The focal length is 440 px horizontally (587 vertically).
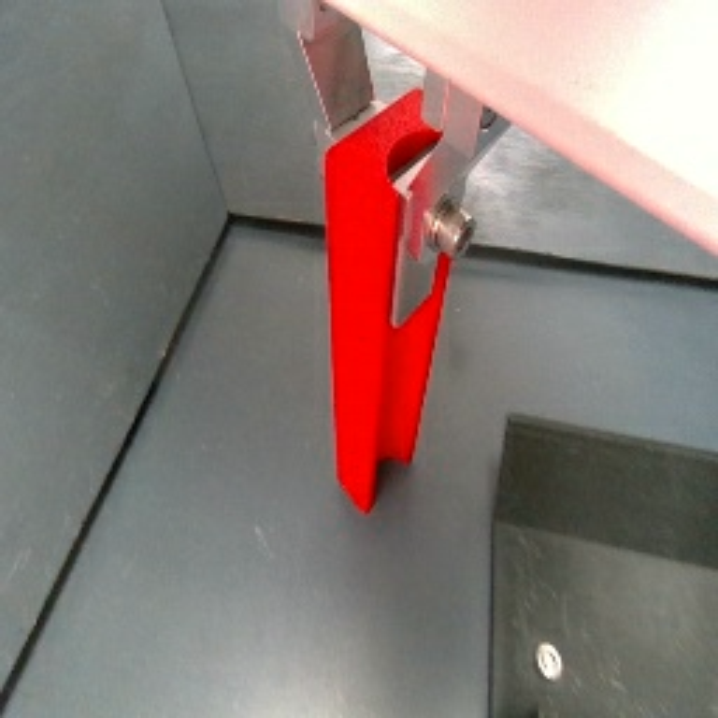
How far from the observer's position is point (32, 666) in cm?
20.3

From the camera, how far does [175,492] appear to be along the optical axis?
241mm

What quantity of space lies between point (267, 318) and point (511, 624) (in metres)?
0.20

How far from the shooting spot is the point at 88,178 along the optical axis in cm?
26.6

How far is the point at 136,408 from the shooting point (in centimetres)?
25.7

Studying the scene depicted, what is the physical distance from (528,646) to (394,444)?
0.297ft

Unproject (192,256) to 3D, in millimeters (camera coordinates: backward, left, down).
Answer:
(-307, 111, -55)

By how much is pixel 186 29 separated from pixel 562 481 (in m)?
0.35

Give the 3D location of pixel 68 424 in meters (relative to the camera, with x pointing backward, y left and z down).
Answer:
(-0.231, 0.150, 0.025)

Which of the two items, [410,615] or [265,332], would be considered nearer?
[410,615]

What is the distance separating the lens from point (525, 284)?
11.76 inches

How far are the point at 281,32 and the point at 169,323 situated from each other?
0.588ft

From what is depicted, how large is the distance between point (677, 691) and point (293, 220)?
294 millimetres

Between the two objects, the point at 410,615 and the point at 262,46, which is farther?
the point at 262,46

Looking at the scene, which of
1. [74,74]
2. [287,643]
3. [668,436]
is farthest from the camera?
[74,74]

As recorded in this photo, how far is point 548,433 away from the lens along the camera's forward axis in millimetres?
205

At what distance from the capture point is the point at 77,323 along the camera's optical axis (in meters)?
0.24

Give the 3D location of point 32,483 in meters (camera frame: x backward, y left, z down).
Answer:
(-0.215, 0.157, 0.045)

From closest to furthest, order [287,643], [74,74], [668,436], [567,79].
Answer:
[567,79]
[287,643]
[668,436]
[74,74]

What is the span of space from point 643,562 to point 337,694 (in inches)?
5.81

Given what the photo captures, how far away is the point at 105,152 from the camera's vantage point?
10.92 inches

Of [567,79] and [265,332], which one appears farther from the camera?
[265,332]

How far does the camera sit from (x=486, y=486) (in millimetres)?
232
